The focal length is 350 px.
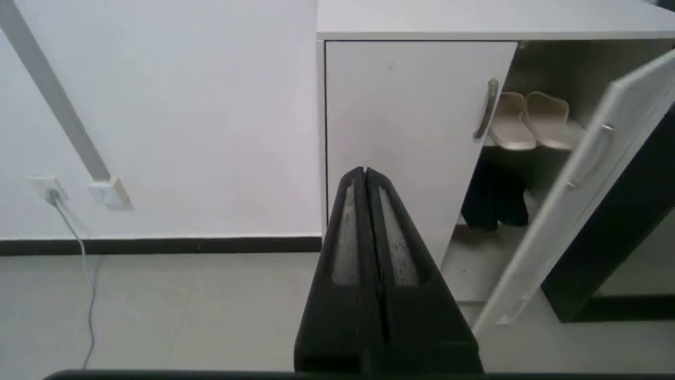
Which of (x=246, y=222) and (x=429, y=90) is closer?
(x=429, y=90)

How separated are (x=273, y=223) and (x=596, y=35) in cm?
73.7

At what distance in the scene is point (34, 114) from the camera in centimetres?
67.9

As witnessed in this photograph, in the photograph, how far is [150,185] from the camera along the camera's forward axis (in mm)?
804

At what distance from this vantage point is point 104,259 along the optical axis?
95.0 centimetres

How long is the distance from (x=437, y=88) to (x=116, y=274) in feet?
3.068

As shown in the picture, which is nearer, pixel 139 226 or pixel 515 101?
pixel 515 101

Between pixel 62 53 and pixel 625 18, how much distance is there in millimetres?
846

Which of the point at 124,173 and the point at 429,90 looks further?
the point at 124,173

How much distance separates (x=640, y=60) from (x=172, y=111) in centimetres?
76.7

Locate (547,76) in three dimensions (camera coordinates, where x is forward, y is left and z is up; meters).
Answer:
(0.662, -0.409, 0.226)

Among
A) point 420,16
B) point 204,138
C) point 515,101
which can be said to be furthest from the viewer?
point 204,138

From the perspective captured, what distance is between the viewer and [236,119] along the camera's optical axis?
70.1cm

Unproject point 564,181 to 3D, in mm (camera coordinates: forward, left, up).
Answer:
(492, -328, 19)

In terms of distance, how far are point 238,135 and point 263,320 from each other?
44.4 centimetres

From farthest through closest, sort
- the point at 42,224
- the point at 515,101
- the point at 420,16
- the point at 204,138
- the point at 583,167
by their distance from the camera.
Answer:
the point at 42,224 > the point at 204,138 > the point at 515,101 > the point at 583,167 > the point at 420,16

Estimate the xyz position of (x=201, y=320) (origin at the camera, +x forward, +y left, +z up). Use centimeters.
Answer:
(83.6, 32.5, -30.7)

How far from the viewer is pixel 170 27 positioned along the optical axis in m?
0.582

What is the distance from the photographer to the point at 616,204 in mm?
662

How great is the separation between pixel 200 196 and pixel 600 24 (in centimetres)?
79.5

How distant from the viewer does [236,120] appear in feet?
2.306

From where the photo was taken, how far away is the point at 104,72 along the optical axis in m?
0.626

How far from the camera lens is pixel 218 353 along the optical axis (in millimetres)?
784
